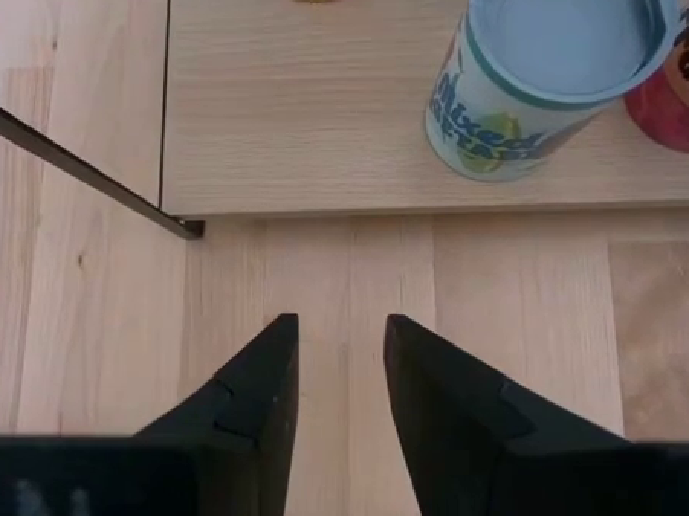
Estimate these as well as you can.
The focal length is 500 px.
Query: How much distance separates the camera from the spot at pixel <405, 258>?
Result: 283 millimeters
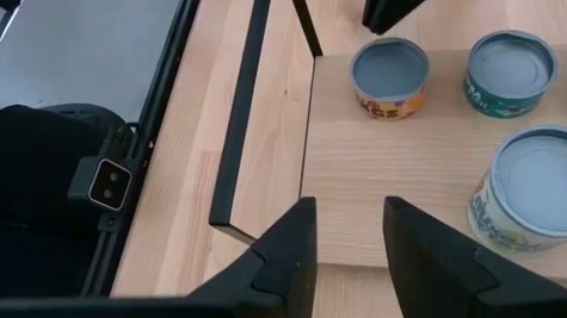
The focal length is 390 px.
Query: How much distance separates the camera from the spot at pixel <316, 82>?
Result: 367 millimeters
